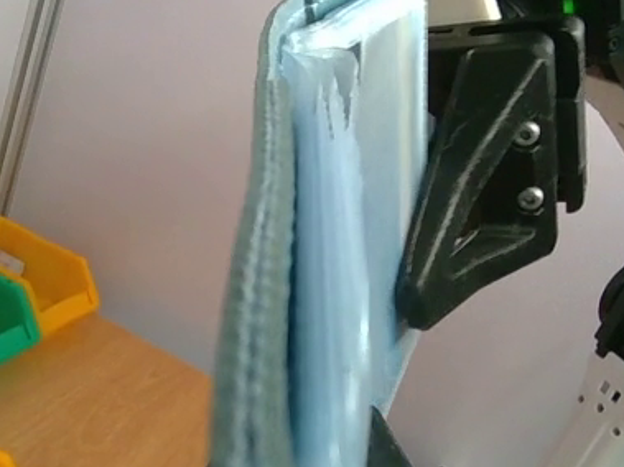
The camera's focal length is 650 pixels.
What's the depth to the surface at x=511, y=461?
82.7cm
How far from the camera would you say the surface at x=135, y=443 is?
68.7cm
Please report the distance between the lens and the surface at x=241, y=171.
82.9cm
